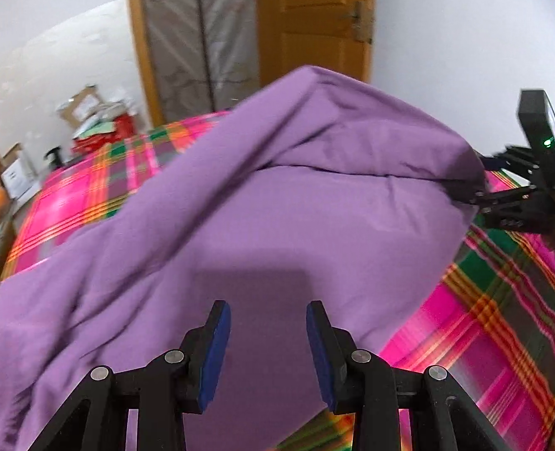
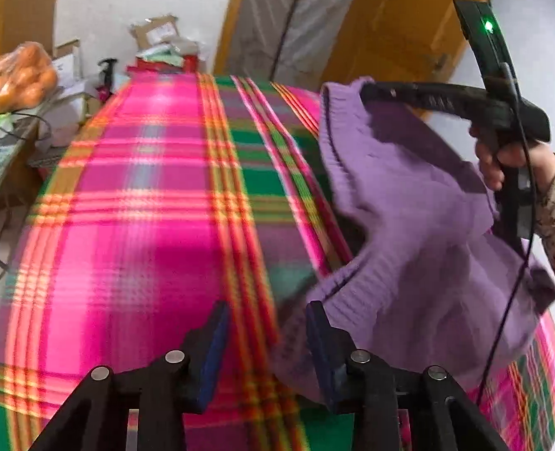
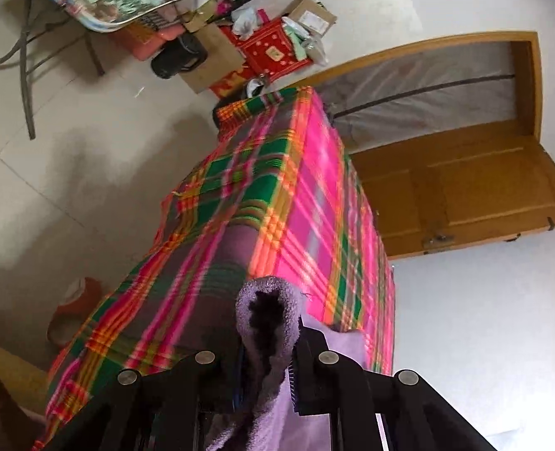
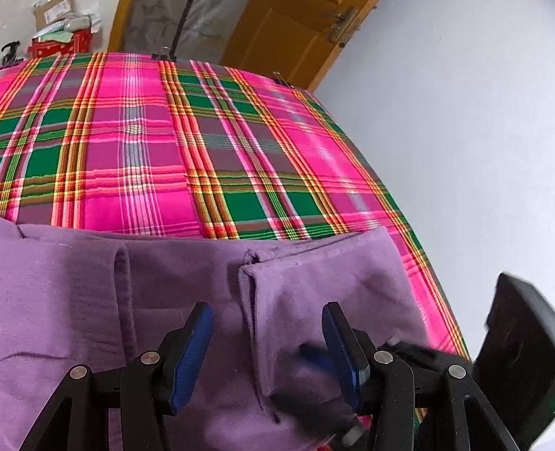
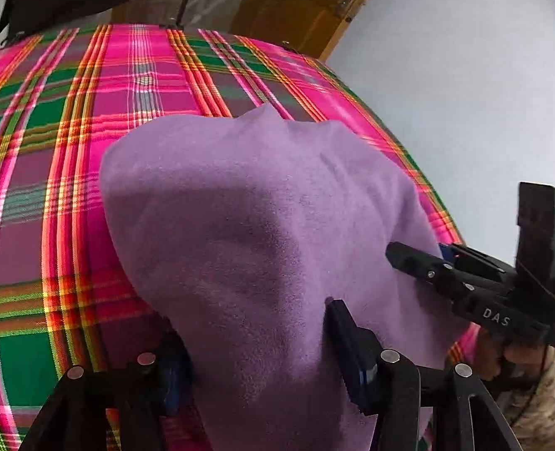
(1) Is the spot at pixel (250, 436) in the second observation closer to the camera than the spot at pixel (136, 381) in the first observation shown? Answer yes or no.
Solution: no
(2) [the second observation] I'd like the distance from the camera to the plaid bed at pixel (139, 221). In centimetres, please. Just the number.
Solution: 16.6
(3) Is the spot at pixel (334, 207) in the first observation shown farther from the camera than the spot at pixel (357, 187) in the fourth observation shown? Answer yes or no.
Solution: no
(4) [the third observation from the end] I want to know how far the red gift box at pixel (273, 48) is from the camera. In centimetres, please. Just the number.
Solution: 97.4
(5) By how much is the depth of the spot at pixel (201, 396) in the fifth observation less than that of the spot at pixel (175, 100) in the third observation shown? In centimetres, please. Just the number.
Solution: 97.2
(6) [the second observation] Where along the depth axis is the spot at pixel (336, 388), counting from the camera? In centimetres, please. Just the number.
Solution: 6.6
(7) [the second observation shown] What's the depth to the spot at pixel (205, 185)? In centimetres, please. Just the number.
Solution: 20.8
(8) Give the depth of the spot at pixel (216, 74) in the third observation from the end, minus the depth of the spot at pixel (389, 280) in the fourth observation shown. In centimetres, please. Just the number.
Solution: 86.8
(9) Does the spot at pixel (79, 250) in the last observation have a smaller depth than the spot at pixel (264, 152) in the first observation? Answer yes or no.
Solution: yes
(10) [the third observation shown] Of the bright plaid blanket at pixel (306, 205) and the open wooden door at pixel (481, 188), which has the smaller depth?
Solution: bright plaid blanket
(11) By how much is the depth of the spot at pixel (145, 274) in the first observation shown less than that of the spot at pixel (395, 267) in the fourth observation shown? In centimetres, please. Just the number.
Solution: 6.2
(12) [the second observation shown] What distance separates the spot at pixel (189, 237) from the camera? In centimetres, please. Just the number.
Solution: 17.0
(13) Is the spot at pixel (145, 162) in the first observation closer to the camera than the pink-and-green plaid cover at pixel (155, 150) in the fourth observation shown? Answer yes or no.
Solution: no
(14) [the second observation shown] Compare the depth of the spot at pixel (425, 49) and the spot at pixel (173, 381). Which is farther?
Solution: spot at pixel (425, 49)
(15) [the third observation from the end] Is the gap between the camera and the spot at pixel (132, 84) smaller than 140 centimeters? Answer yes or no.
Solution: yes
